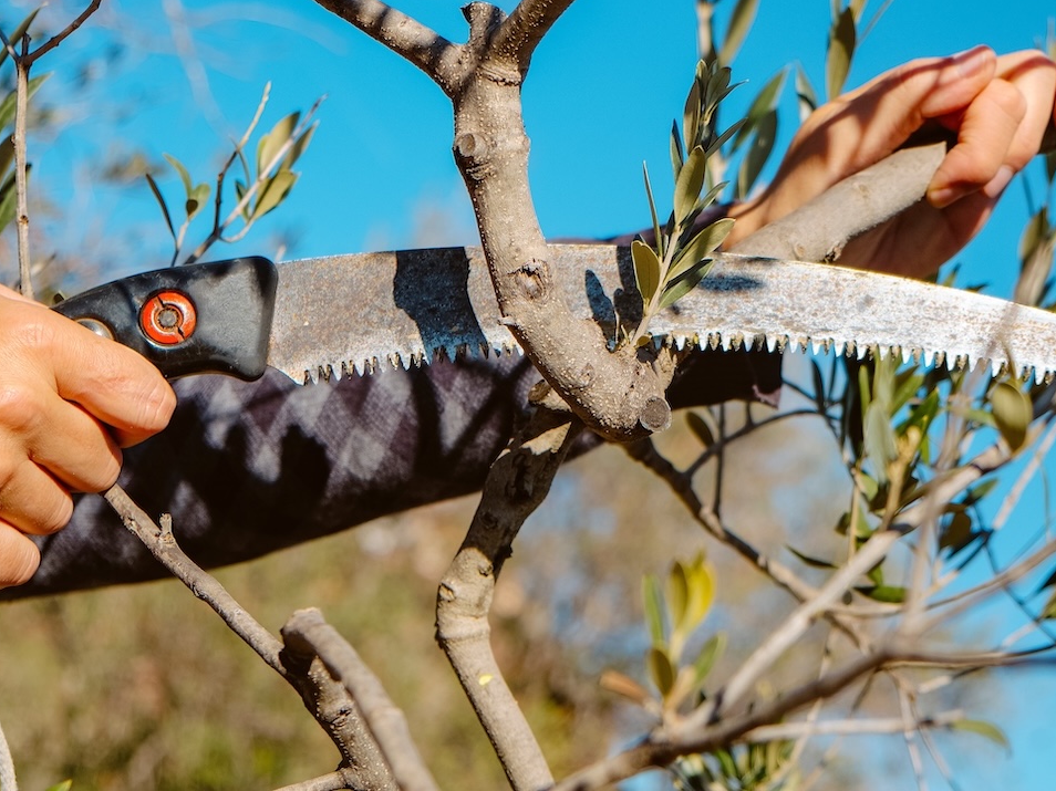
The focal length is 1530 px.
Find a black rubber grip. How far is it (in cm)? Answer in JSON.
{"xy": [189, 315], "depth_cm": 56.9}
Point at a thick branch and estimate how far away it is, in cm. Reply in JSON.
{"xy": [528, 259], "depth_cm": 43.8}
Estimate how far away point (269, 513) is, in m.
0.715
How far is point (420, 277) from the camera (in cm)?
55.7
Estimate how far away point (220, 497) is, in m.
0.706
